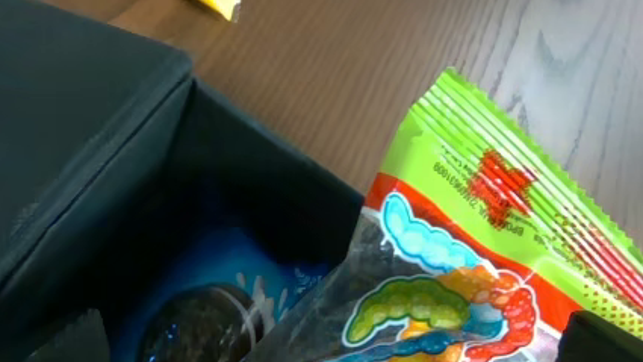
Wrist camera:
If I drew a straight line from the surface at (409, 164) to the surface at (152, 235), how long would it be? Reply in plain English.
8.5 centimeters or so.
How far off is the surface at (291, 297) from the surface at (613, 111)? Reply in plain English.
30.9 centimeters or so.
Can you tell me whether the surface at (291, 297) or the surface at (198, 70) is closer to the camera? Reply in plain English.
The nearer one is the surface at (291, 297).
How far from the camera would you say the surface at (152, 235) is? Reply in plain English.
Roughly 15.0 centimeters.
